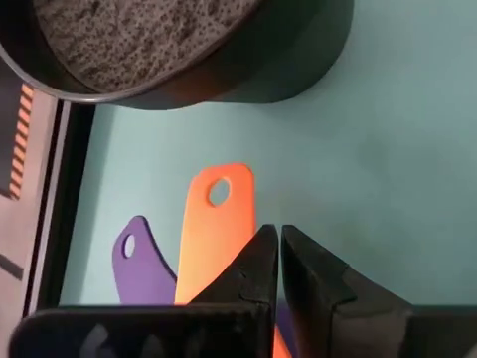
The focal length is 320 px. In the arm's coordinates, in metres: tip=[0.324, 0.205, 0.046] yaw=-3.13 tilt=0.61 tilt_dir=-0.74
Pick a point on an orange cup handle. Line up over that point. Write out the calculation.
Orange cup handle: at (217, 234)
Where the gripper would land: (315, 228)
Offset right in the picture ≈ -0.023 m
Offset up in the picture ≈ 0.000 m
Picture right, in the arm's axes = (cos(yaw), sin(yaw)) = (cos(-3.13), sin(-3.13)) = (-1.000, -0.012)
Picture up, in the arm's axes = (-sin(yaw), cos(yaw)) = (0.012, -1.000)
Move = offset right * picture right + offset up * picture up = -0.023 * (-1.000, -0.012) + 0.000 * (0.012, -1.000) = (0.023, 0.000) m
New position = tip + move = (0.324, 0.205) + (0.023, 0.000) = (0.347, 0.205) m
Length of the move = sqrt(0.023^2 + 0.000^2) = 0.023 m
Lined up to begin with (within 0.02 m)? 0.023 >= 0.02, so no
